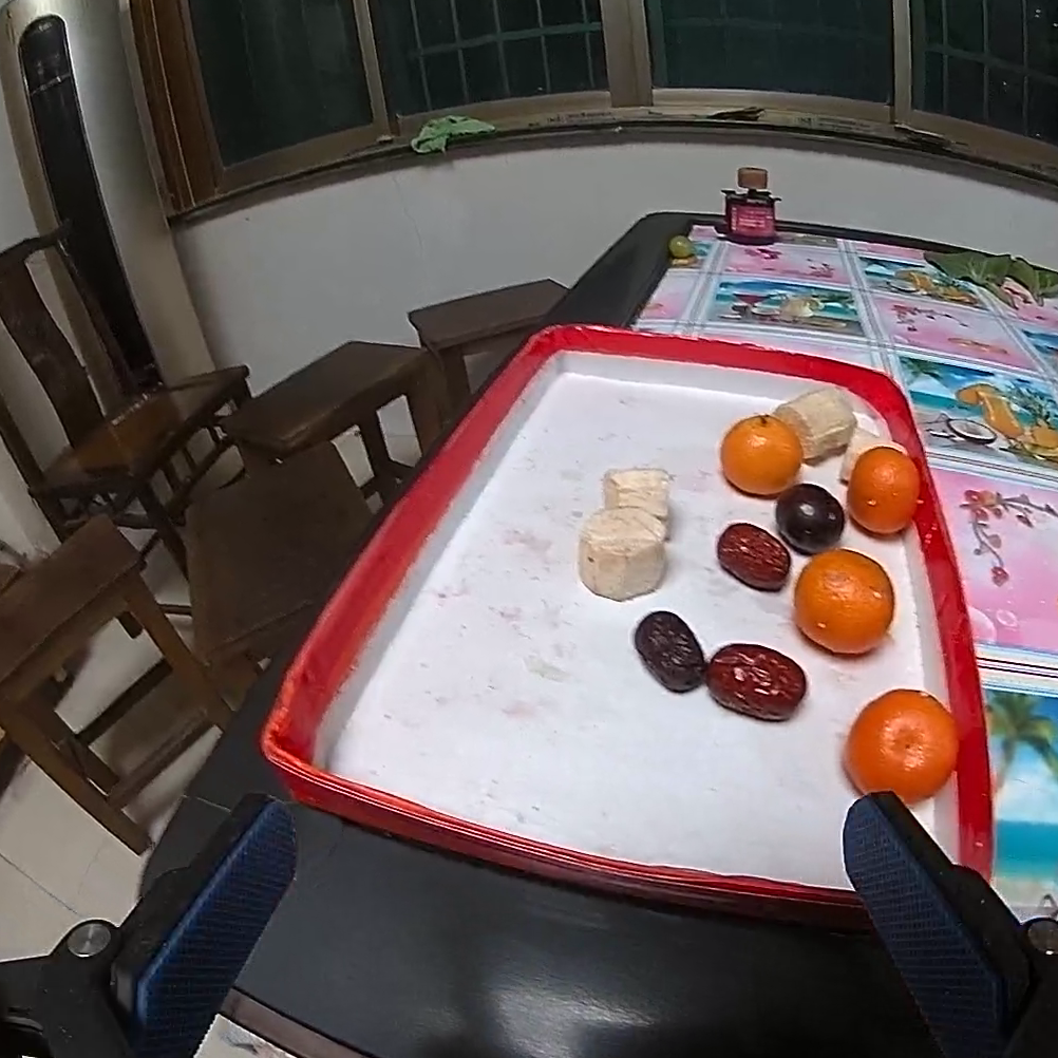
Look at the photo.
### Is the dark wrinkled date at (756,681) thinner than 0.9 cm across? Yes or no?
no

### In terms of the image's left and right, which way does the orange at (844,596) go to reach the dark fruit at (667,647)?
left

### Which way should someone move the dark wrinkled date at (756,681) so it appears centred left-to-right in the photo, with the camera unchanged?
left

